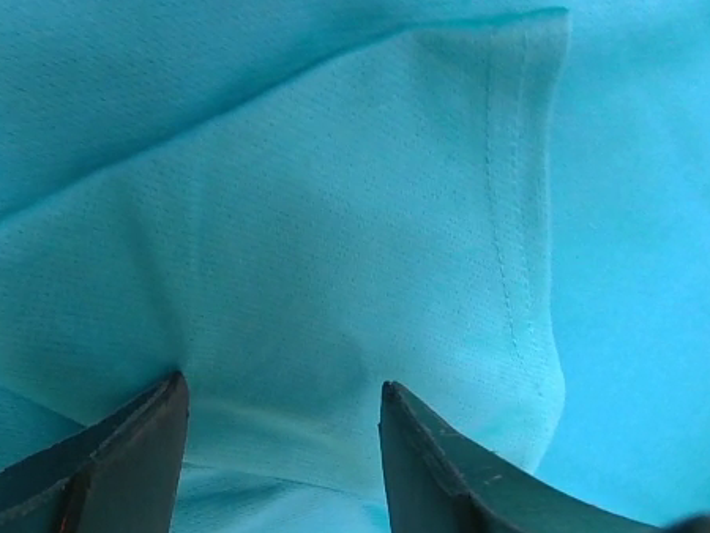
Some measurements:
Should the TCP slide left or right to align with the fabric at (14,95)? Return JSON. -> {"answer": "left"}
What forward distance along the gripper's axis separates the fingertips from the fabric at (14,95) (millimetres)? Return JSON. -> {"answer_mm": 19}
